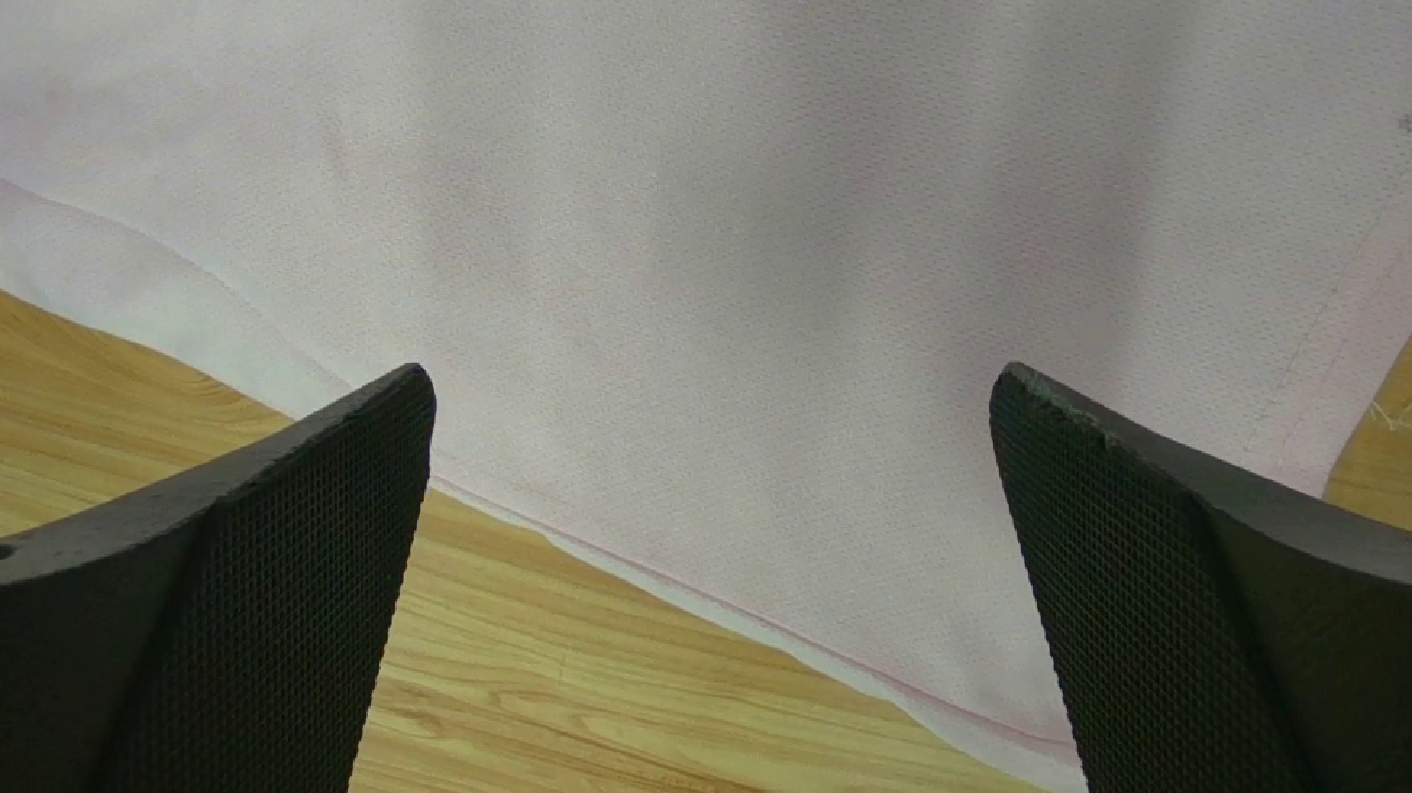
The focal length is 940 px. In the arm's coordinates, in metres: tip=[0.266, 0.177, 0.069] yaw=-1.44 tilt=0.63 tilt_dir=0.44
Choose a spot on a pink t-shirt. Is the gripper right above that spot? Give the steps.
Pink t-shirt: at (743, 100)
Spot straight below the gripper: (778, 274)
Offset right in the image ~ -0.007 m
Offset up in the image ~ 0.037 m
Image right, in the arm's axes = (cos(yaw), sin(yaw)) = (cos(-1.44), sin(-1.44)) = (0.130, -0.991)
Image up, in the arm's axes = (-sin(yaw), cos(yaw)) = (0.991, 0.130)
Move = offset right * image right + offset up * image up = -0.007 * (0.130, -0.991) + 0.037 * (0.991, 0.130) = (0.036, 0.012) m
Goal = tip + move = (0.266, 0.177) + (0.036, 0.012) = (0.302, 0.189) m
Distance to move = sqrt(0.036**2 + 0.012**2) = 0.038 m
Lined up (within 0.02 m)? 0.038 >= 0.02, so no
